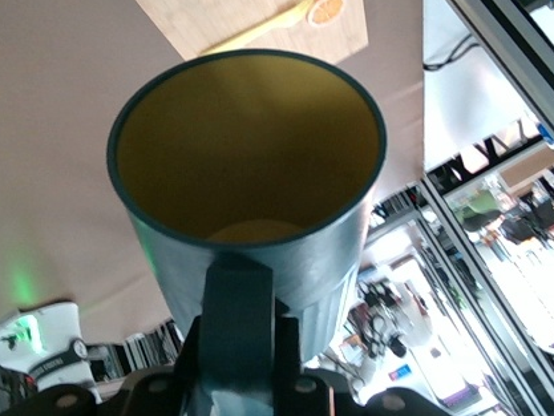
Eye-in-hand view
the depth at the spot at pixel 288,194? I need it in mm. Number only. 191
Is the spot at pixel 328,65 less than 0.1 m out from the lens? No
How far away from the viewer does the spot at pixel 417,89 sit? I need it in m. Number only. 1.059
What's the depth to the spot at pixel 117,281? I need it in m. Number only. 1.250
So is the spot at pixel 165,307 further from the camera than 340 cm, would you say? No
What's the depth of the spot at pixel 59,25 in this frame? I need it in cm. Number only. 50.1
